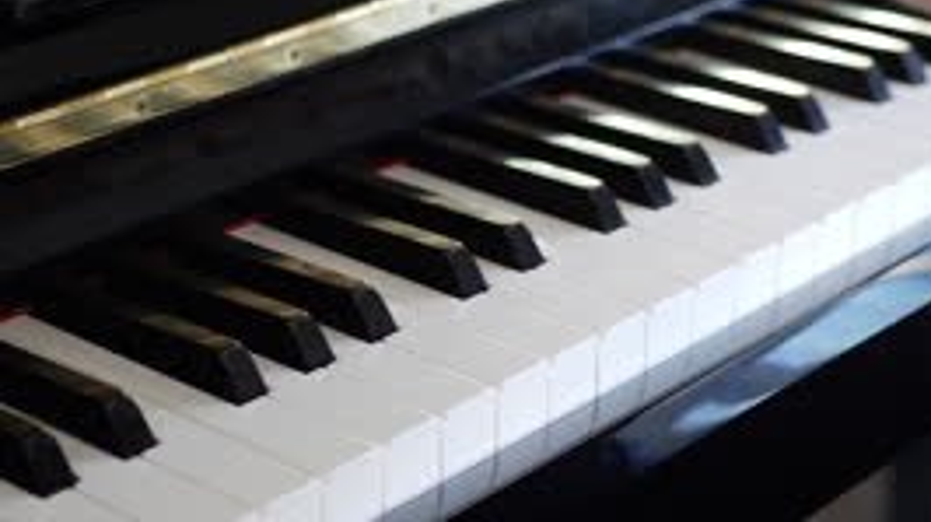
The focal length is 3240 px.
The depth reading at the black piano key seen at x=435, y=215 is 43.3 in.
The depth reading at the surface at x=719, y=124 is 46.9 in.
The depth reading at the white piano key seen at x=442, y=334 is 40.6 in.
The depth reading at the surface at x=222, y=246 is 42.5 in.
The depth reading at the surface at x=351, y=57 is 44.9 in.
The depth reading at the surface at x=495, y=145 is 45.8 in.
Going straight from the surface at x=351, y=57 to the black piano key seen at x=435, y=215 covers 3.0 in.
